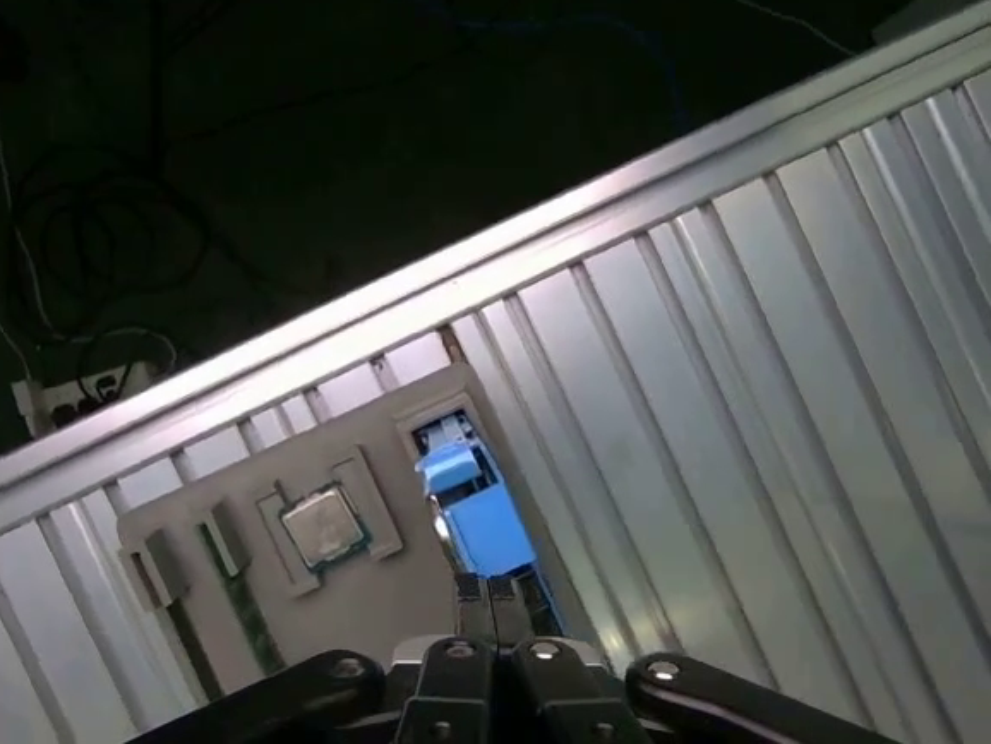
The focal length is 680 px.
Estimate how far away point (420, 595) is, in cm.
35.7
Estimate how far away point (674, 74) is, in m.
1.22
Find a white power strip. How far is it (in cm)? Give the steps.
Position in the image: (43, 405)
Edge pixels: (19, 412), (151, 368)
Apparent size = √((151 − 19)² + (412 − 368)²) = 139 px
Real size ≈ 22.8 cm
Distance = focal length × real size / apparent size = 680 × 22.8 / 139 = 111.5 cm
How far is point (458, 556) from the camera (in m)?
0.21
